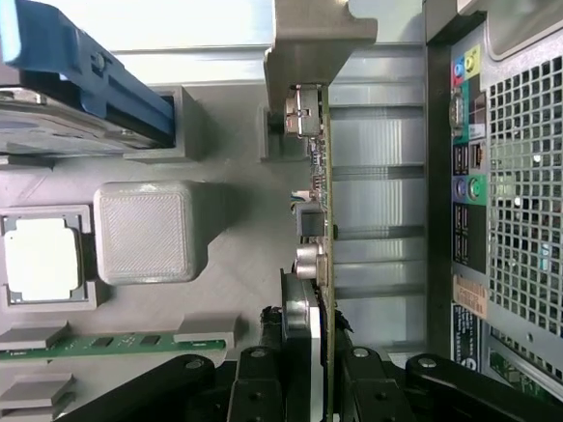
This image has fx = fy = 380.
Prompt: how much further back is point (76,329) compared to point (221,401)
[A] 0.087 metres
[B] 0.148 metres
[C] 0.255 metres
Response: B

Prompt: depth of point (528,143)
[A] 0.163 metres
[B] 1.272 metres
[C] 0.641 metres
[D] 0.323 metres
Response: A

Prompt: What's the as-the-crow-flies distance from point (455,253) to point (71,142)?
[A] 0.029 metres
[B] 0.111 metres
[C] 0.218 metres
[D] 0.056 metres
Response: C

Prompt: Say how much deeper point (455,253) sits than point (71,142).
[A] 0.034 metres
[B] 0.106 metres
[C] 0.060 metres
[D] 0.189 metres
Response: C

Prompt: does point (238,379) sit further than 0.04 metres away from the lens
[A] Yes
[B] No
Response: A

Prompt: Depth of point (190,220) from the viewer?
[A] 0.106 metres
[B] 0.182 metres
Response: A

Prompt: how far is it point (190,220) to point (76,329)
[A] 0.073 metres
[B] 0.118 metres
[C] 0.192 metres
Response: C

